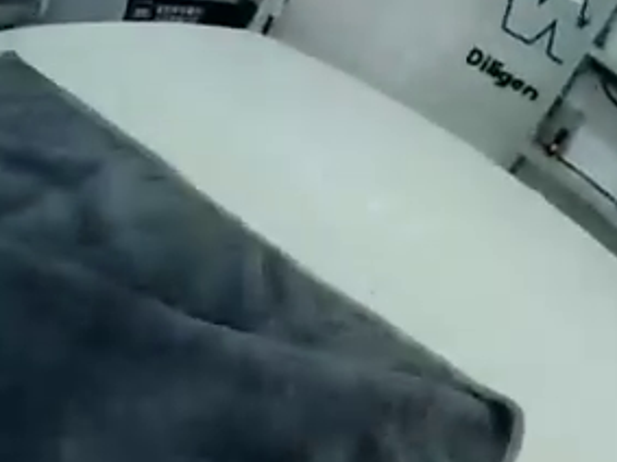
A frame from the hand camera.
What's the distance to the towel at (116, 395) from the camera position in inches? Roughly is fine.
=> roughly 7 inches
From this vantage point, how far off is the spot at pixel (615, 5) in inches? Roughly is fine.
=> roughly 75 inches
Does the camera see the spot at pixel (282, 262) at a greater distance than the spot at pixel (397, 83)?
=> no
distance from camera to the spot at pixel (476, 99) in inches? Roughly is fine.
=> roughly 97 inches
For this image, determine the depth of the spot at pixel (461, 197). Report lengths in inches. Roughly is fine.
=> roughly 25 inches
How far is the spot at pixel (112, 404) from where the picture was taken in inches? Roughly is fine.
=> roughly 7 inches
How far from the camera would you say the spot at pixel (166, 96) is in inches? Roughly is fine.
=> roughly 22 inches
